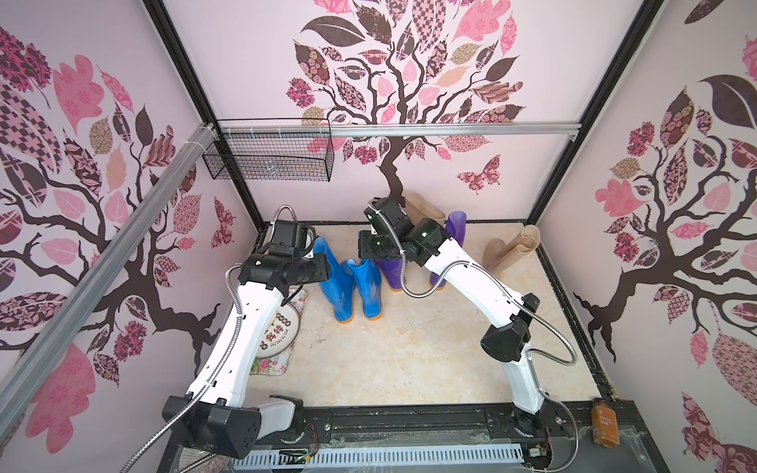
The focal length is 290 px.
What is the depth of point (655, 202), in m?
0.711
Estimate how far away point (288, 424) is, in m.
0.633
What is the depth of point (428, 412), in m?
0.781
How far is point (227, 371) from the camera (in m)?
0.401
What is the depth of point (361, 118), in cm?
93.1
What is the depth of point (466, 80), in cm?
84.3
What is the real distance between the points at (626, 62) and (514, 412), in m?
0.973
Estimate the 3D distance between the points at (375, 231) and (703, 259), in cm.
69.9
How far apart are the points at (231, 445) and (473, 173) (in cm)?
108.3
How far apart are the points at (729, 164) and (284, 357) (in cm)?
113.5
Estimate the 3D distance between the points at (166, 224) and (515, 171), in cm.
121.0
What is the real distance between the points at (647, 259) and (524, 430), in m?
0.541
